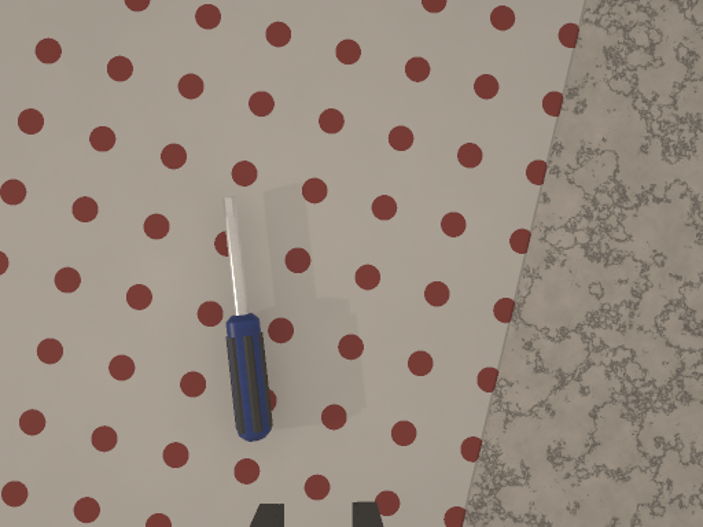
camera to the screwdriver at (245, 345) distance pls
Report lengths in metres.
About 0.238 m
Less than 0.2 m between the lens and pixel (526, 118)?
No
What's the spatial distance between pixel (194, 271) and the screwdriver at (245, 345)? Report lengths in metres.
About 0.049 m
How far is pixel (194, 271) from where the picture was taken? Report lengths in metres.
About 0.255 m
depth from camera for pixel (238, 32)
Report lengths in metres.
About 0.256 m
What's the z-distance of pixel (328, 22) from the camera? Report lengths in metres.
About 0.257 m
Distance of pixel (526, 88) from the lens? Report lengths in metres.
About 0.260 m
